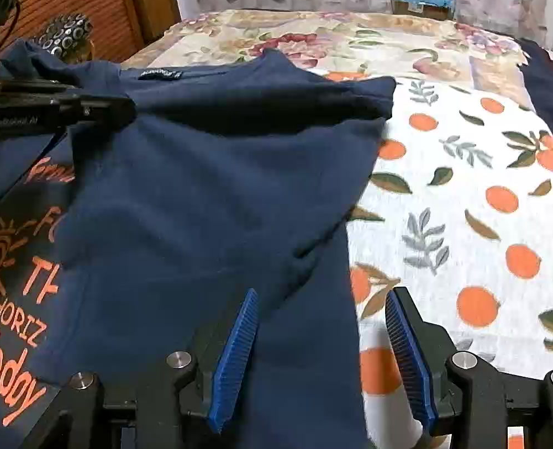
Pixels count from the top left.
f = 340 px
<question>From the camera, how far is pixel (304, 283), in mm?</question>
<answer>about 141 mm</answer>
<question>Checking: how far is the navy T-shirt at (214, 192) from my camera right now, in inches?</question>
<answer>about 7 in</answer>
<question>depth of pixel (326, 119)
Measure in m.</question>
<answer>about 0.20 m</answer>
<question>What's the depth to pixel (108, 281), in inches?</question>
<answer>about 6 in</answer>
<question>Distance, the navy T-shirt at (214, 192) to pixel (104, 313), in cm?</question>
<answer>about 8 cm</answer>
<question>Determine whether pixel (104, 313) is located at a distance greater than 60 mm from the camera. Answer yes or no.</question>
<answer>yes</answer>
